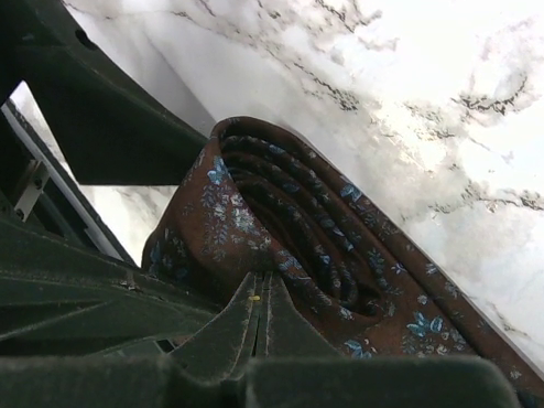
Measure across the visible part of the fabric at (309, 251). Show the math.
Physical span ≈ 14.0 cm
Edges: (183, 183), (535, 372)
Apparent span = √((535 − 183)² + (372 − 183)²) = 400 px
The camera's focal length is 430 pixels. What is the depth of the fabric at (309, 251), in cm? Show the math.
Depth = focal length × physical span ÷ apparent span = 430 × 14.0 ÷ 400 = 15.1 cm
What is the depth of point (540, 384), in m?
0.149
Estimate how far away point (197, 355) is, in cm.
7.9
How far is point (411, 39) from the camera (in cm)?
14.2
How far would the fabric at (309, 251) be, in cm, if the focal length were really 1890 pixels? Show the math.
Depth = focal length × physical span ÷ apparent span = 1890 × 14.0 ÷ 400 = 66.2 cm
